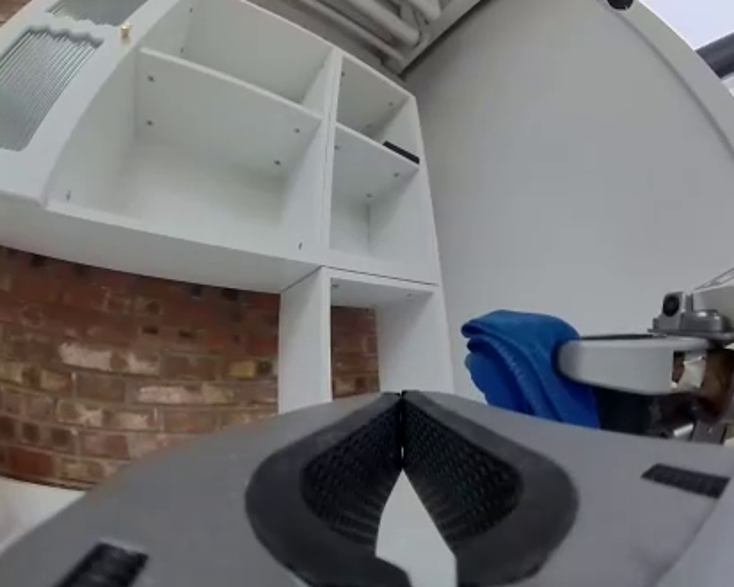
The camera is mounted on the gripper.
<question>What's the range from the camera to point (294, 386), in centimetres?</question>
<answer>about 49.8 centimetres</answer>
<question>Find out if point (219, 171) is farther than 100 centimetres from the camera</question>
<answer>no</answer>
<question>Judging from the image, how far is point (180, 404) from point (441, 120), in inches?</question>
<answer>about 55.2 inches</answer>
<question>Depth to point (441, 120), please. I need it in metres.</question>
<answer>about 1.060 metres</answer>
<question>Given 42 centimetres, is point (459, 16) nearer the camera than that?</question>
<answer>no</answer>
